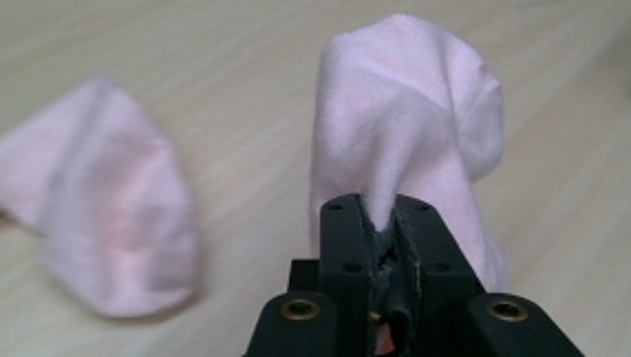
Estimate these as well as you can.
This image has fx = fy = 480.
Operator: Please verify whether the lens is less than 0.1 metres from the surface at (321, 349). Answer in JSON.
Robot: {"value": true}
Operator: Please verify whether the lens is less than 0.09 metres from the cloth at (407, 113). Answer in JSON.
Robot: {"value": false}
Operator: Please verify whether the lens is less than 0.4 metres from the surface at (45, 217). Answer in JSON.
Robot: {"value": true}
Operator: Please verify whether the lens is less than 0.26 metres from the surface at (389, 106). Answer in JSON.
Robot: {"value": true}
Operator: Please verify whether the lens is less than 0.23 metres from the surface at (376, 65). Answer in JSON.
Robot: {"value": true}
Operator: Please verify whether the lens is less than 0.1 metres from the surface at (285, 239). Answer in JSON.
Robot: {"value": false}
